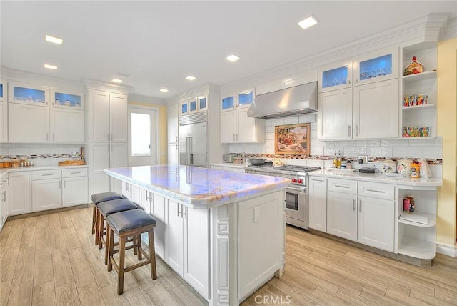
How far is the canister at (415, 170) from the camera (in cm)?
256.4
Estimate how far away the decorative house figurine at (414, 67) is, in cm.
262.7
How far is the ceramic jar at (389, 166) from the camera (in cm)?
285.5
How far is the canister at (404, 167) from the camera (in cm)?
270.8
